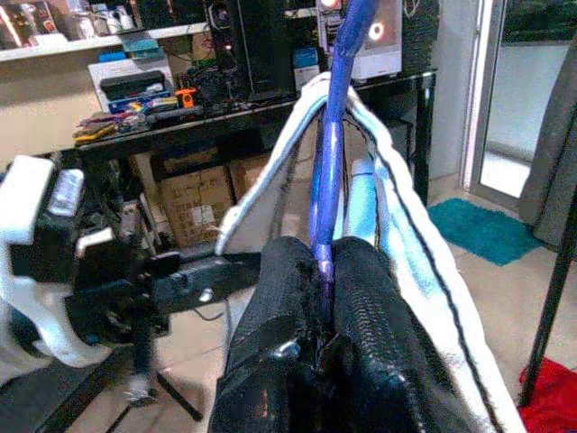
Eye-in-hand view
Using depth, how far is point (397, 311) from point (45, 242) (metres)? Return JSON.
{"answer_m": 0.139}

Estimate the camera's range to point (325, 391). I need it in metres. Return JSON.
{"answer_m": 0.061}

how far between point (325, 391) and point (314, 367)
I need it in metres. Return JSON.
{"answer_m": 0.004}

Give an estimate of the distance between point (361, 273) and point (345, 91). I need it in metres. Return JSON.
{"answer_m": 0.049}

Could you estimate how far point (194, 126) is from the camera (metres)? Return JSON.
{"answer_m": 1.079}

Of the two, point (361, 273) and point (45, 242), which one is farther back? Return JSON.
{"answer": "point (45, 242)"}

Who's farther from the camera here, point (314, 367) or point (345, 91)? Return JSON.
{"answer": "point (345, 91)"}

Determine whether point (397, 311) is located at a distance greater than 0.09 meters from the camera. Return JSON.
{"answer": false}

